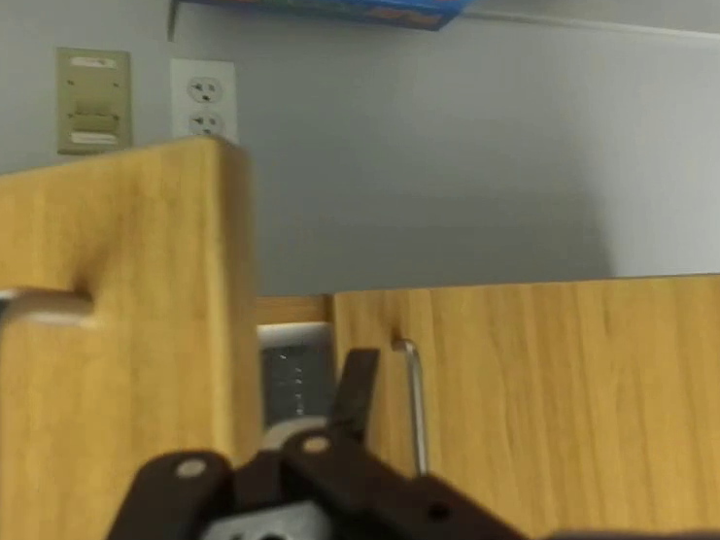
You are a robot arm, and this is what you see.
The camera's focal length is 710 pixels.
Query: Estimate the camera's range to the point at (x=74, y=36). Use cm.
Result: ~80.7cm.
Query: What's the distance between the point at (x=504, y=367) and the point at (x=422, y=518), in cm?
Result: ~37.3cm.
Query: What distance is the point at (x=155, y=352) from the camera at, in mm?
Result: ~167mm.
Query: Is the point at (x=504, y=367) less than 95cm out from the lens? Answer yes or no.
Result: Yes.
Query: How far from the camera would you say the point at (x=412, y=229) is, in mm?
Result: ~848mm.
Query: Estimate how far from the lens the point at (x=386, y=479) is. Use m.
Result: ~0.105m.
